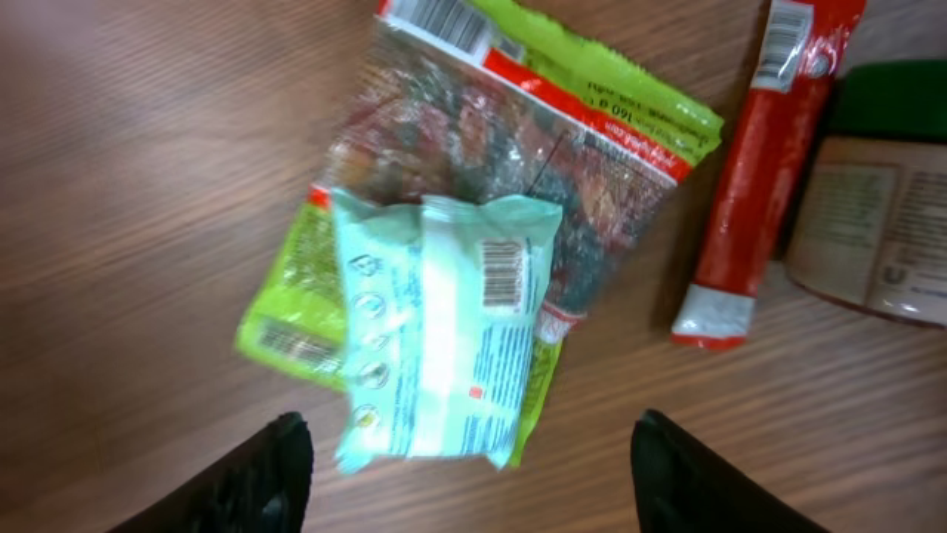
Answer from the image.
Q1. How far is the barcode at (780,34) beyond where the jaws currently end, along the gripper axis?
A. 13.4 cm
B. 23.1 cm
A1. A

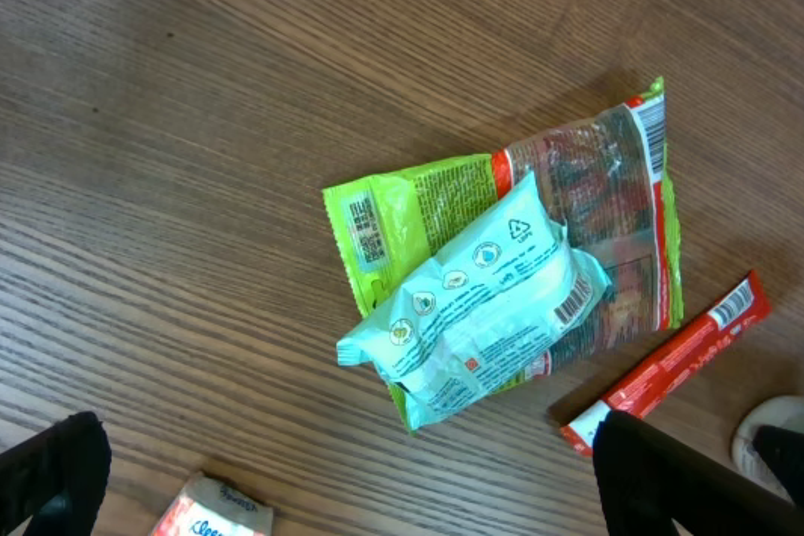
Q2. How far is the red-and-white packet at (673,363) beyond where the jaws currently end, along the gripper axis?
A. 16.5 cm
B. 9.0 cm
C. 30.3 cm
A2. A

